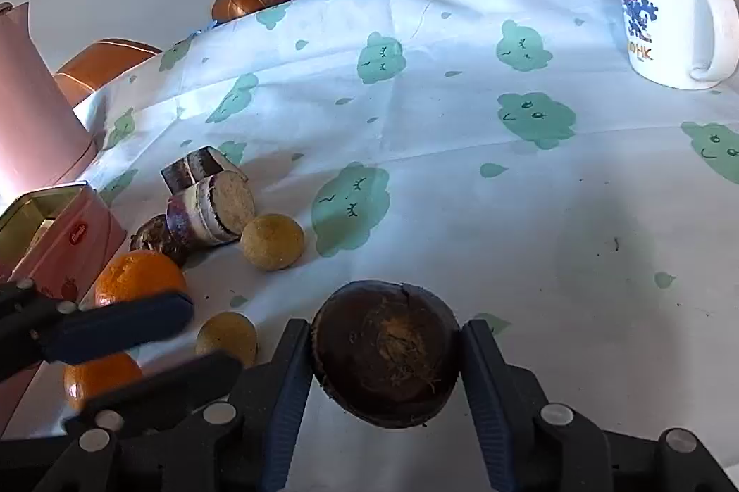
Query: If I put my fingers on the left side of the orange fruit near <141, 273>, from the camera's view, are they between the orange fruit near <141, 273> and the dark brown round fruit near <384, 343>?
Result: no
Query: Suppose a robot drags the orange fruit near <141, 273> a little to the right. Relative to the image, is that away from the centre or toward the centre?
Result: toward the centre
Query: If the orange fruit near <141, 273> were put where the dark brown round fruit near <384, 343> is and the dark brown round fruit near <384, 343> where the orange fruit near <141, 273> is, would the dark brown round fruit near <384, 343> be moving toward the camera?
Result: no
